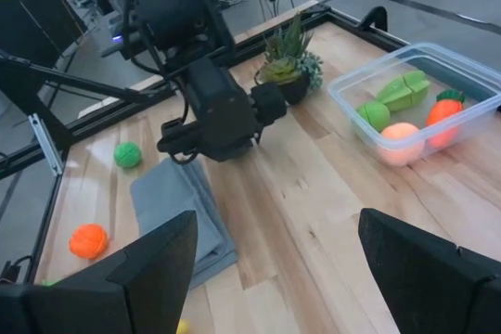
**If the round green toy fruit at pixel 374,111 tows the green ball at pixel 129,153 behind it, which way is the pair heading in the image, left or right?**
Right

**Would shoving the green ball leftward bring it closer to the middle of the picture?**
No

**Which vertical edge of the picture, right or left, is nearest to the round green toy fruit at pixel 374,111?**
Right

